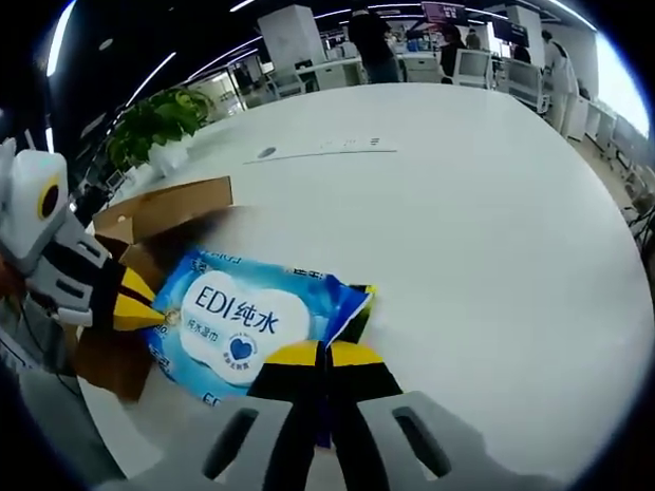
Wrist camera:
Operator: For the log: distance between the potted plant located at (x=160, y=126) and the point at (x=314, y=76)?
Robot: Estimated: 280.7 cm.
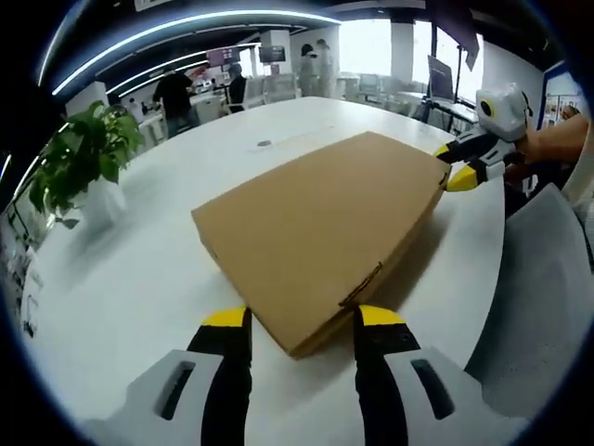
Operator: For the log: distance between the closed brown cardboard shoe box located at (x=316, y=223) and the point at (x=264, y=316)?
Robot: Estimated: 7.5 cm.
